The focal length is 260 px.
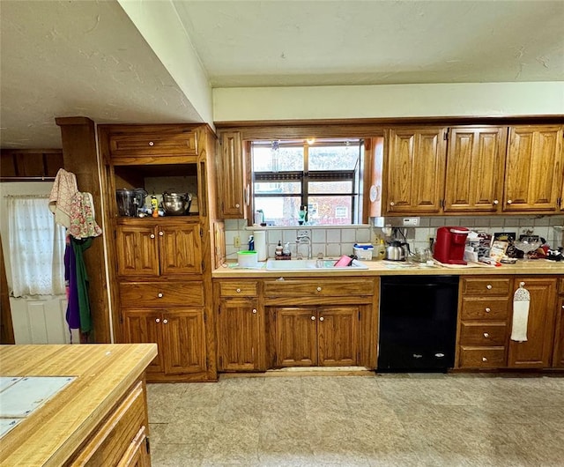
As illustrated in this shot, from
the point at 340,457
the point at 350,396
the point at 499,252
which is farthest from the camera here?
the point at 499,252

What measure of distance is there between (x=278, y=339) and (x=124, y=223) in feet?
5.26

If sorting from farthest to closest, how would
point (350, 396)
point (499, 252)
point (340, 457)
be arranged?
point (499, 252) → point (350, 396) → point (340, 457)

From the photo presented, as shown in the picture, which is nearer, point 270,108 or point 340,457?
point 340,457

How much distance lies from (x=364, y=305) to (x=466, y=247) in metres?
1.12

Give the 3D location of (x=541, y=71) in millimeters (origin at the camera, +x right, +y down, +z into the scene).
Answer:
(2053, -1279, 2035)

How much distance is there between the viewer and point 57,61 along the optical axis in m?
1.14

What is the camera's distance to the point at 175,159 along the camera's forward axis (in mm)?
2045

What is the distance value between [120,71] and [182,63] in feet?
1.25

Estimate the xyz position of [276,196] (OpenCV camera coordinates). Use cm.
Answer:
(-6, -41, 283)

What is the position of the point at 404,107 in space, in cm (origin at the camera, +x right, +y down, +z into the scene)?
(105, -109, 222)

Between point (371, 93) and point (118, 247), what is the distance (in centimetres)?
248

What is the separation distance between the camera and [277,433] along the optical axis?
168cm

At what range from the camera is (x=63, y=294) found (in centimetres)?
254

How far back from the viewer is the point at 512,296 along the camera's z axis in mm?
2162

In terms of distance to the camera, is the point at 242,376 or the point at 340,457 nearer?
the point at 340,457

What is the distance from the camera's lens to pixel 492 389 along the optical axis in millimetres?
2072

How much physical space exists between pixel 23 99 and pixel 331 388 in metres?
2.86

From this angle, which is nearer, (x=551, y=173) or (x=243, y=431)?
(x=243, y=431)

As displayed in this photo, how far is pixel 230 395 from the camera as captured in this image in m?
2.04

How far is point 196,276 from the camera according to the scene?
2.13m

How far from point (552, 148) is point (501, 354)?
1.85 m

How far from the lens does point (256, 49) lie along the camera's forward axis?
5.64 feet
